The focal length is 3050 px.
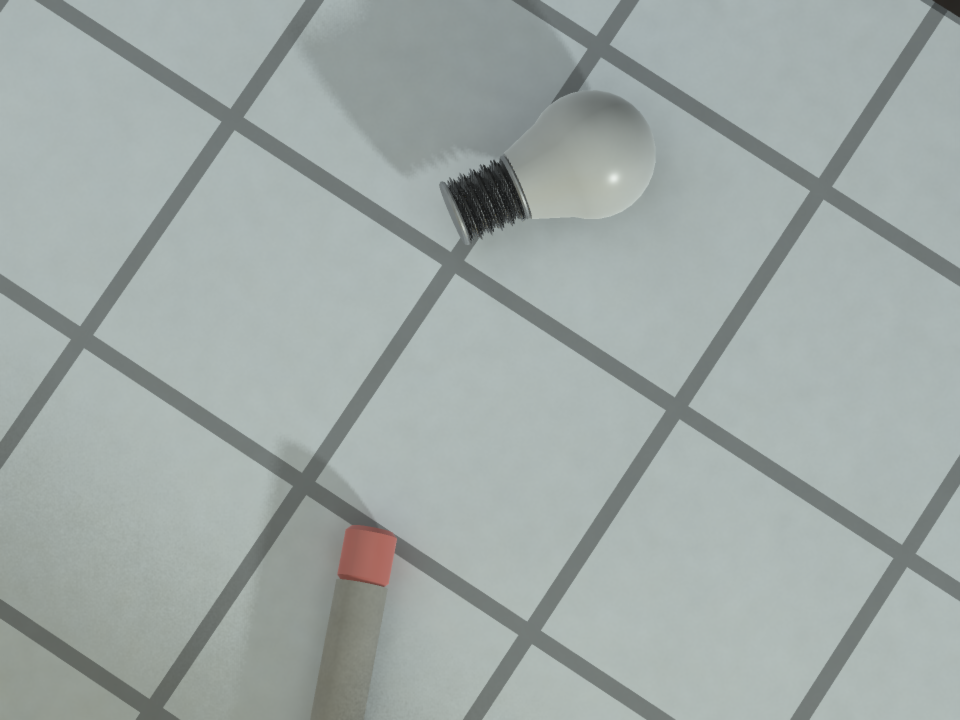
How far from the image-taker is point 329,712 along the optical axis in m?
0.583

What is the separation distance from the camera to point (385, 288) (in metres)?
0.607

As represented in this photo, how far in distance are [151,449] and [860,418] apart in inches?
5.51

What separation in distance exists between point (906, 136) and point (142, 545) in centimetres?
17.3

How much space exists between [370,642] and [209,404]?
58 millimetres

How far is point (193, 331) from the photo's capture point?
605 mm

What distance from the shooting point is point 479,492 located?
60.0cm

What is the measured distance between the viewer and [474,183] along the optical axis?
0.593 meters

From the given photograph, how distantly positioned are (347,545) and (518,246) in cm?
7.0

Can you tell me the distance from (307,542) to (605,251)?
0.083 meters

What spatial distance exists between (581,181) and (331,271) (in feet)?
0.182

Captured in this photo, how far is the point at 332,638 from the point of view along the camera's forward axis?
58.7 cm

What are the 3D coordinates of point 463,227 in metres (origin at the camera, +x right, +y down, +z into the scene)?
(-0.003, -0.026, 0.590)

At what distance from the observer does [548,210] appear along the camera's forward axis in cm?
59.3

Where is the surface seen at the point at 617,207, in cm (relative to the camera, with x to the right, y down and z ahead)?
(2.7, -3.0, 59.3)

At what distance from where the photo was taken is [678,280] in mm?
607

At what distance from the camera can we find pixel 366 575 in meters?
0.587

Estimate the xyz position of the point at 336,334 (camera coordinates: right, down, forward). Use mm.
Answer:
(-28, -5, 605)
